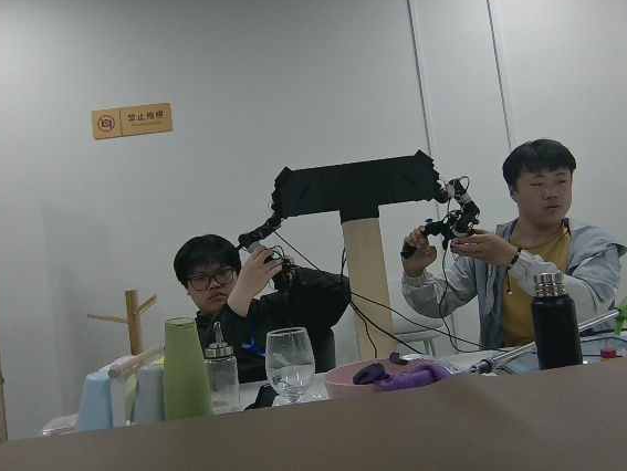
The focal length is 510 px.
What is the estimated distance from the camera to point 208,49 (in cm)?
269.5

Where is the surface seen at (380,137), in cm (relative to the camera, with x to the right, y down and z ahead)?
(35.1, -50.9, 266.6)

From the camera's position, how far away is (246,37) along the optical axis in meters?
2.703

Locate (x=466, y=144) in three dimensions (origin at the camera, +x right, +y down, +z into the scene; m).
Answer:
(0.793, -0.474, 2.657)

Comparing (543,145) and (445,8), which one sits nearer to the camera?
(543,145)

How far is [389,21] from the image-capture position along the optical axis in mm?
2715

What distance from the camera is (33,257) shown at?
2.588m

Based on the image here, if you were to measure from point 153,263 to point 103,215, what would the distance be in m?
0.351

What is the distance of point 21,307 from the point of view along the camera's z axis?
8.412 feet

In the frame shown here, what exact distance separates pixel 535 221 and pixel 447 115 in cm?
127.0

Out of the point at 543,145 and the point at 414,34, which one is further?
the point at 414,34

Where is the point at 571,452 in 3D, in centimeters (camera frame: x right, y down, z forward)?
(22.1, 18.7, 43.5)

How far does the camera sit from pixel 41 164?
8.631 feet

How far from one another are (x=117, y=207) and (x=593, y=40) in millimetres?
2625

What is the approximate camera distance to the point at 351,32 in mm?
2711

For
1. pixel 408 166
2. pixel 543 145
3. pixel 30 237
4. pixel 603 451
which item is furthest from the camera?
pixel 30 237

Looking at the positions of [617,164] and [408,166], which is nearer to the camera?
[408,166]

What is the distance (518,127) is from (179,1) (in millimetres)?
1887

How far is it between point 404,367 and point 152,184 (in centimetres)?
205.3

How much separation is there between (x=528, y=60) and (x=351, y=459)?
2700mm

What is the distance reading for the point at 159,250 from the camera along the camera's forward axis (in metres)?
2.604

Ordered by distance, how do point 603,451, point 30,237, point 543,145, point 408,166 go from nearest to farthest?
point 603,451 < point 408,166 < point 543,145 < point 30,237

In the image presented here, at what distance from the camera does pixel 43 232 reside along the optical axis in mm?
2600
